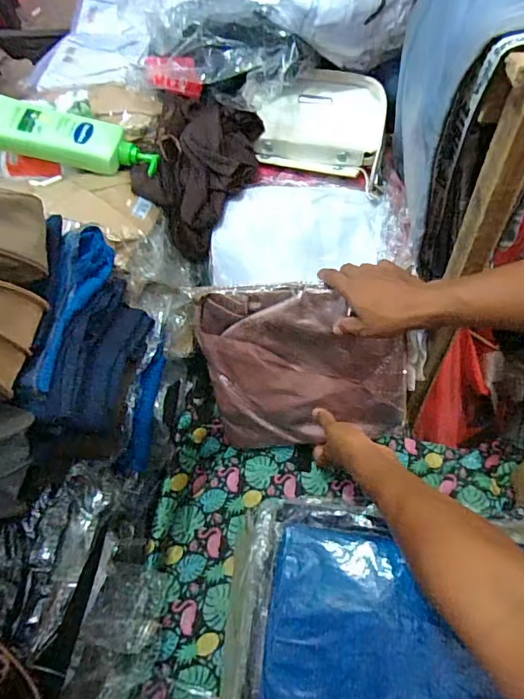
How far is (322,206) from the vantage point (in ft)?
2.04

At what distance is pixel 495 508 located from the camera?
62.3 cm

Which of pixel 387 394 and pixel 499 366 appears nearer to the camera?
pixel 387 394

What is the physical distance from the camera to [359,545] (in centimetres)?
50.3

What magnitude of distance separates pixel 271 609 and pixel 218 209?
1.622 feet

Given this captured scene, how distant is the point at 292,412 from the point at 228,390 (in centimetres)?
9.6

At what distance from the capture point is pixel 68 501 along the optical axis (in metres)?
0.52

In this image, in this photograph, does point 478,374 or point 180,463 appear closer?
point 180,463

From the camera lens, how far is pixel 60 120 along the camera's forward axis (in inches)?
24.58

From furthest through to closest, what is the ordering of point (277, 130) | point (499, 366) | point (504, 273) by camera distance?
point (499, 366)
point (277, 130)
point (504, 273)

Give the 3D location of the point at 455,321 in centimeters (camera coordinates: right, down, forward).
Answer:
(18.5, -2.8, 43.2)

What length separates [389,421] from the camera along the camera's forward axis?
66.6 centimetres

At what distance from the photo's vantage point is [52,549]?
49.6cm

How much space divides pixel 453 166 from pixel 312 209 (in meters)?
0.25

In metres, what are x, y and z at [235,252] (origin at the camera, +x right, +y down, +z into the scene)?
(-0.037, -0.137, 0.644)

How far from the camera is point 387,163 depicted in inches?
25.35

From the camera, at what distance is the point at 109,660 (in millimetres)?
564

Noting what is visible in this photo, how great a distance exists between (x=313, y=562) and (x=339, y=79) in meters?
0.60

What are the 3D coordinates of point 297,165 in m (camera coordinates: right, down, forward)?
(0.053, -0.271, 0.660)

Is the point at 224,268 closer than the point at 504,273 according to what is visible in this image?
No

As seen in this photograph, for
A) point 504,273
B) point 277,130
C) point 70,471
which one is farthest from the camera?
point 277,130

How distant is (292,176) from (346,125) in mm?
99

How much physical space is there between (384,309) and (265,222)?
9.70 inches
